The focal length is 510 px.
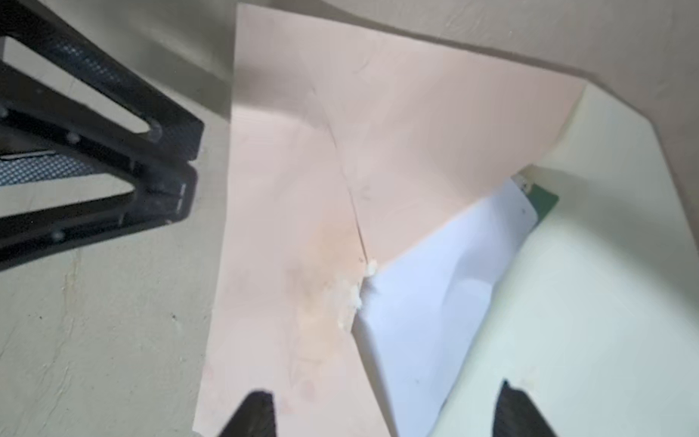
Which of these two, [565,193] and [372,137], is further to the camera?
[372,137]

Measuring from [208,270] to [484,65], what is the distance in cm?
13.0

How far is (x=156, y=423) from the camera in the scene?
24.0 centimetres

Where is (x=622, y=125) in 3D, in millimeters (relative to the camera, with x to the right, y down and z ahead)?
(71, -23, 126)

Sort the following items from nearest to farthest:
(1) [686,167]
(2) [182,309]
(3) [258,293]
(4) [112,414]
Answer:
(1) [686,167]
(3) [258,293]
(2) [182,309]
(4) [112,414]

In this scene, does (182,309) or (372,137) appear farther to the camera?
(182,309)

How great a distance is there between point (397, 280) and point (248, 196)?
0.063 metres

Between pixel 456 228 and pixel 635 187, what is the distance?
0.163 feet

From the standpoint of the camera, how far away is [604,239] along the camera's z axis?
0.438ft

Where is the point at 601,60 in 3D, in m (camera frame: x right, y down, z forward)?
(0.066, -0.039, 0.125)

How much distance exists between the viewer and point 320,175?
17.3cm

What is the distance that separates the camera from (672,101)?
119 millimetres

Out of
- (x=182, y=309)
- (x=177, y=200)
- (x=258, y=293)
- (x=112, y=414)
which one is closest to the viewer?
(x=177, y=200)

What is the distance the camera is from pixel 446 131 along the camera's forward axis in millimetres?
148

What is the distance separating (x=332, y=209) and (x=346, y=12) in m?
0.061

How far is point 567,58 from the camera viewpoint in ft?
0.423

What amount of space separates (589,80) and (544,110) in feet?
0.045

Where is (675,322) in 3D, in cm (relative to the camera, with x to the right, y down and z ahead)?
(8.3, 2.4, 12.9)

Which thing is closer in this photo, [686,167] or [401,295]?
[686,167]

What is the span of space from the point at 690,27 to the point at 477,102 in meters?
0.056

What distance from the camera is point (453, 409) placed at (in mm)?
165

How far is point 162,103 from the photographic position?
0.165 m

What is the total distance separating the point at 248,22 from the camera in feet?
0.584
